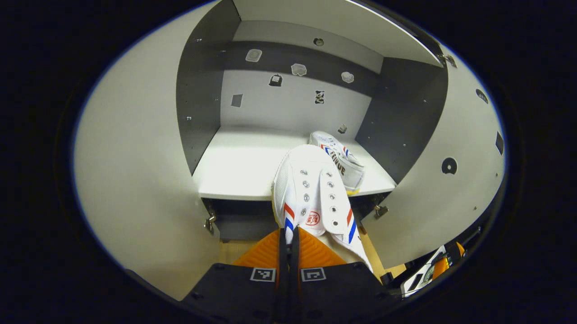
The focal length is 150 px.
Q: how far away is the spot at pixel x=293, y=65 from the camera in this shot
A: The picture puts the spot at pixel x=293, y=65 at a depth of 12.7 inches.
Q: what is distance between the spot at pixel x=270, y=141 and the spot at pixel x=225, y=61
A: The spot at pixel x=225, y=61 lies at a distance from the spot at pixel x=270, y=141 of about 11.9 inches.
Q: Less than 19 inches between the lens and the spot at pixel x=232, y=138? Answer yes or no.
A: Yes.
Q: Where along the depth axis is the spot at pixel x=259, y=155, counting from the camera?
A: By my estimate, the spot at pixel x=259, y=155 is 12.6 inches from the camera.
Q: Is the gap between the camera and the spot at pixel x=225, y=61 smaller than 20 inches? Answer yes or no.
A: Yes.
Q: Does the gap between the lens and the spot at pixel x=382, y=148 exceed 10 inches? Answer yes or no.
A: Yes.
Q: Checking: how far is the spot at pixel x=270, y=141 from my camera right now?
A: The camera is separated from the spot at pixel x=270, y=141 by 15.1 inches.
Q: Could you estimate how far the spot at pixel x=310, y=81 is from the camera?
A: Along the camera's viewing axis, the spot at pixel x=310, y=81 is 14.2 inches out.
